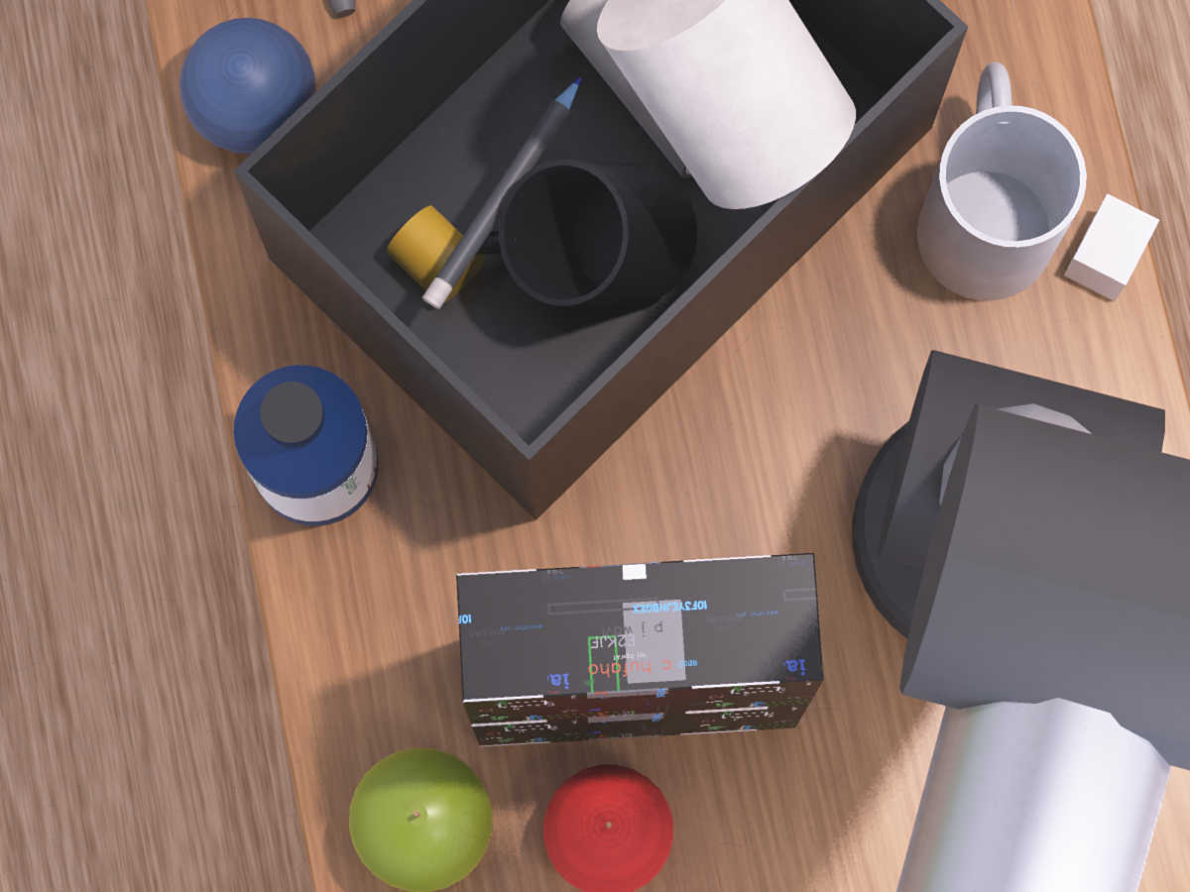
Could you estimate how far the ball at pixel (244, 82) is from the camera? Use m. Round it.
~1.6 m.
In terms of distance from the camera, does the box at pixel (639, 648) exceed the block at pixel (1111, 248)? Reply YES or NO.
NO.
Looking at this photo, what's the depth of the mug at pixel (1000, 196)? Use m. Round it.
~1.7 m.
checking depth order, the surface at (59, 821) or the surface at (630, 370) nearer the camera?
The surface at (630, 370).
